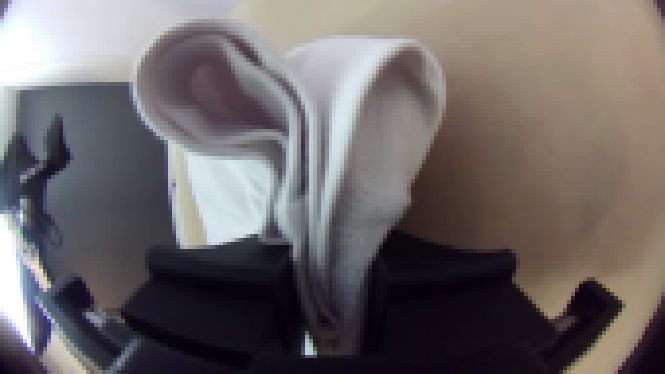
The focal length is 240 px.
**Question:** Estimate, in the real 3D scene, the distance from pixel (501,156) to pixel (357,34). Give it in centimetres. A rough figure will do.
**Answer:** 10

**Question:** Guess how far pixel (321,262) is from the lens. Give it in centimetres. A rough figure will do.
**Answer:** 6

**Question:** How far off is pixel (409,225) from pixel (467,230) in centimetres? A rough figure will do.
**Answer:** 3

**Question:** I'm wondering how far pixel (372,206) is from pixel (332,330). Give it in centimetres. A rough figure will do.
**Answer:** 5

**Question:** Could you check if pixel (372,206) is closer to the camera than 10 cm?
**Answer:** Yes

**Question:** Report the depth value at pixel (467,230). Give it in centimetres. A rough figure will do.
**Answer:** 8

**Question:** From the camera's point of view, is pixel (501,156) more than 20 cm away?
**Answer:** No

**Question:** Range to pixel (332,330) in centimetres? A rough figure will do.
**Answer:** 6

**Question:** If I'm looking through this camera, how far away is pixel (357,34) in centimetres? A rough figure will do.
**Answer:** 12

